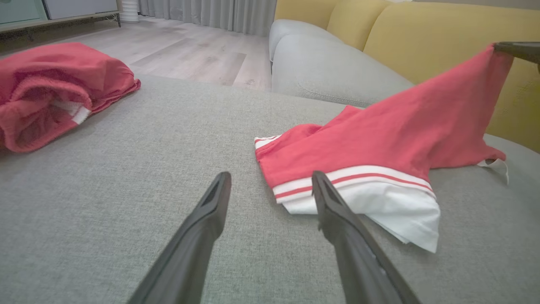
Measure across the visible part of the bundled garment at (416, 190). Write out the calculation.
Physical size ~ 14.6 cm
Endpoints: (382, 101), (437, 242)
Apparent size = sqrt((437 - 382)**2 + (242 - 101)**2) = 151 px
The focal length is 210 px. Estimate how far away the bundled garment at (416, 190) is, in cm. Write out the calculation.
Distance = focal length * physical size / apparent size = 210 * 14.6 / 151 = 20.3 cm
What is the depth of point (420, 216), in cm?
16.4
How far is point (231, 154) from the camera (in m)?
0.221
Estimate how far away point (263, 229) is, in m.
0.164
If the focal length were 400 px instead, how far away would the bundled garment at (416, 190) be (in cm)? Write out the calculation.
Distance = focal length * physical size / apparent size = 400 * 14.6 / 151 = 38.7 cm
